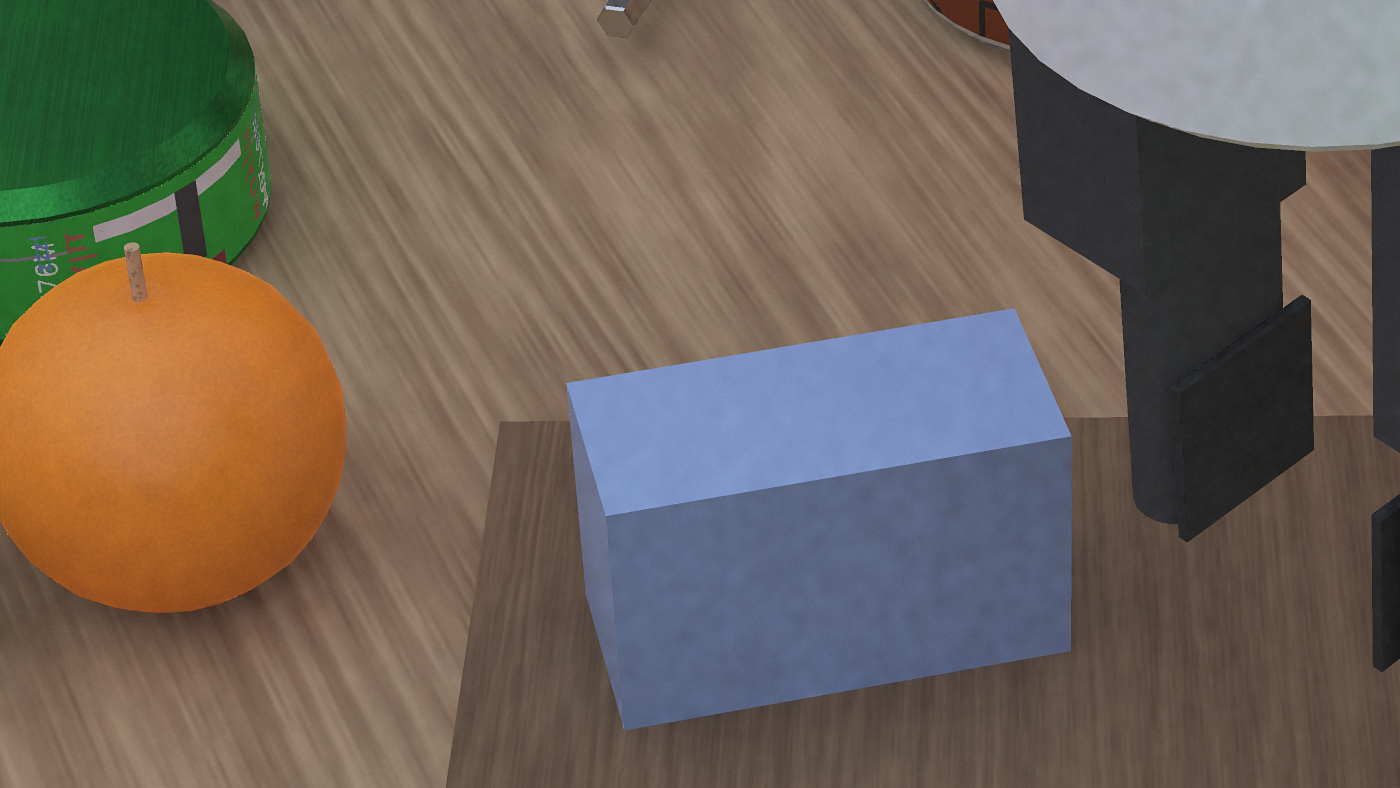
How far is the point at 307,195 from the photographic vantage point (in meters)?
0.797

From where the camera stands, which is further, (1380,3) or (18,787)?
(18,787)

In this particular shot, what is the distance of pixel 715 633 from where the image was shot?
66.5 cm

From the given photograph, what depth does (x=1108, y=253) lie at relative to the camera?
0.515 m

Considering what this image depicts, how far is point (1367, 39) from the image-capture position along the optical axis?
1.414 ft

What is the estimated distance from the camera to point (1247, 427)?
53.8cm

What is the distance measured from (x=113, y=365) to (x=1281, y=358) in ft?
0.706

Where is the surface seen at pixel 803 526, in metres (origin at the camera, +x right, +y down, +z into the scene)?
(0.016, 0.021, 0.655)

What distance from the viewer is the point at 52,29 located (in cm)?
78.3

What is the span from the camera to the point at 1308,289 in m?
0.757

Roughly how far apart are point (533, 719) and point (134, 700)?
0.067 metres

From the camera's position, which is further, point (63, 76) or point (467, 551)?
point (63, 76)

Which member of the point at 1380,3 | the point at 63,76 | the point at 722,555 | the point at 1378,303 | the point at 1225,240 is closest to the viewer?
the point at 1380,3

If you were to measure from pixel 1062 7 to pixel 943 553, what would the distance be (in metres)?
0.227

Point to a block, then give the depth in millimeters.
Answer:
(823, 517), 655 millimeters

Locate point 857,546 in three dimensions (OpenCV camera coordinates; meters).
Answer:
(0.025, 0.024, 0.660)

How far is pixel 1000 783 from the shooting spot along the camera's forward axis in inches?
25.94
